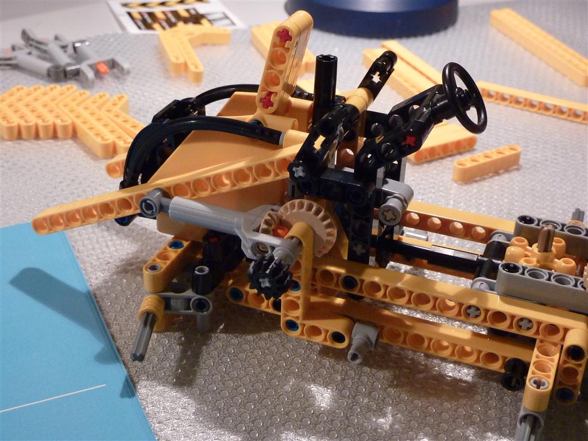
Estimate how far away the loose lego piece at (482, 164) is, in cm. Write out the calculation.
Edges: (452, 174), (521, 155)
Real size ~ 3.4 cm
Apparent size = sqrt((521 - 452)**2 + (174 - 155)**2) = 72 px
Focal length ~ 880 px
Distance = focal length * real size / apparent size = 880 * 3.4 / 72 = 41.6 cm
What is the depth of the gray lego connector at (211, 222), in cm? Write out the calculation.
Edges: (141, 215), (298, 240)
Real size ~ 5.1 cm
Apparent size = sqrt((298 - 141)**2 + (240 - 215)**2) = 159 px
Distance = focal length * real size / apparent size = 880 * 5.1 / 159 = 28.2 cm
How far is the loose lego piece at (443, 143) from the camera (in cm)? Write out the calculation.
Edges: (409, 156), (477, 139)
Real size ~ 3.5 cm
Apparent size = sqrt((477 - 409)**2 + (156 - 139)**2) = 70 px
Distance = focal length * real size / apparent size = 880 * 3.5 / 70 = 44.0 cm
